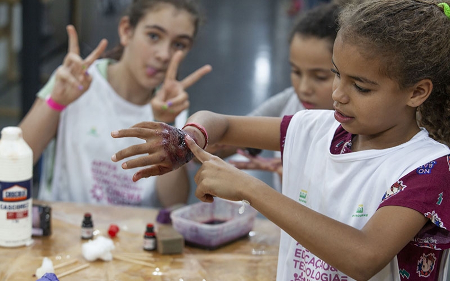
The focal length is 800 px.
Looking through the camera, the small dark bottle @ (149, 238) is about 5 ft away.
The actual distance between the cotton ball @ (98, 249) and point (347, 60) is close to 2 ft.
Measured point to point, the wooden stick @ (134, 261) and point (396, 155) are 2 ft apart.
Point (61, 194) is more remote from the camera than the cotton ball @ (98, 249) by 2 ft.
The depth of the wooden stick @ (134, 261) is 5 ft.
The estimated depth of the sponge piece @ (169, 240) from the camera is 5 ft.
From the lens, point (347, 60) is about 4 ft away.
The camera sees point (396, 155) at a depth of 4 ft.
